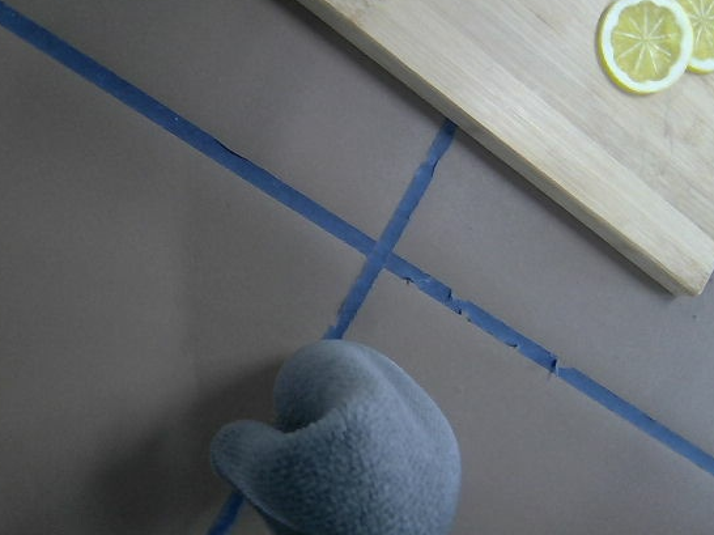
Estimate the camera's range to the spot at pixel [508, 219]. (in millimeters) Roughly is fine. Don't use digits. three hundred fifty-seven millimetres
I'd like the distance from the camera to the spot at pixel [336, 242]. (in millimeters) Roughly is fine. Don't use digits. three hundred twenty-seven millimetres
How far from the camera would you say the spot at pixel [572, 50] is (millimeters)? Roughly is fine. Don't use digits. three hundred fifty-five millimetres
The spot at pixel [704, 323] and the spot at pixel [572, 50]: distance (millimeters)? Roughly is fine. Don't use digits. one hundred ninety-two millimetres
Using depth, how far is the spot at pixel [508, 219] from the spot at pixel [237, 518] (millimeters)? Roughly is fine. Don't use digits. two hundred twenty-two millimetres
